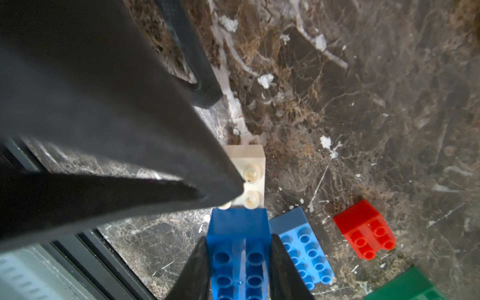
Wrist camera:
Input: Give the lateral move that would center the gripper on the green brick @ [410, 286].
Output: 16.8 centimeters right
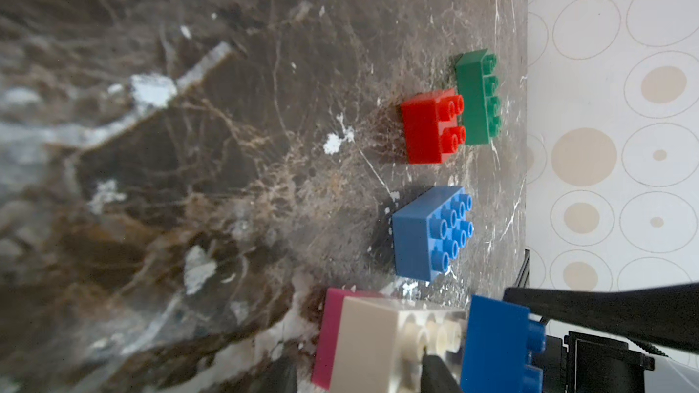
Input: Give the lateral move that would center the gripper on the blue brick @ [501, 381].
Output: 4.8 centimeters right
